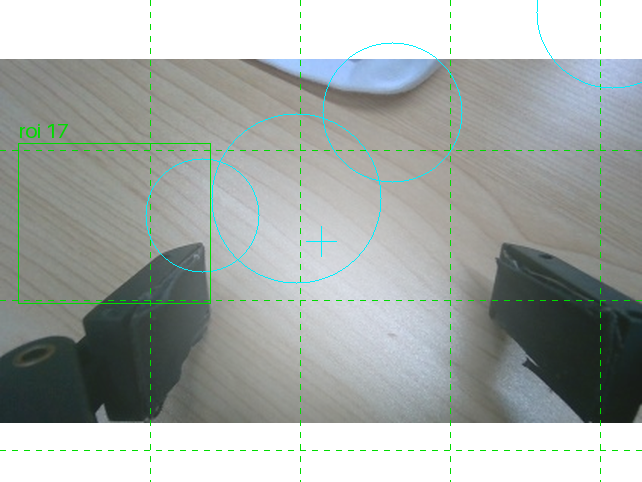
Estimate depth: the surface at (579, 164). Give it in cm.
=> approx. 12.2 cm
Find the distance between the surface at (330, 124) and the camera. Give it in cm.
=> approx. 13.1 cm
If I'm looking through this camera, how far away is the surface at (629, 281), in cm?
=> approx. 10.4 cm
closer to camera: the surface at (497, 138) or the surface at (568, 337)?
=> the surface at (568, 337)
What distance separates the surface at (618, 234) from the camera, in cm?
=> approx. 11.1 cm
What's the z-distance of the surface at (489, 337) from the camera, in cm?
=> approx. 9.8 cm
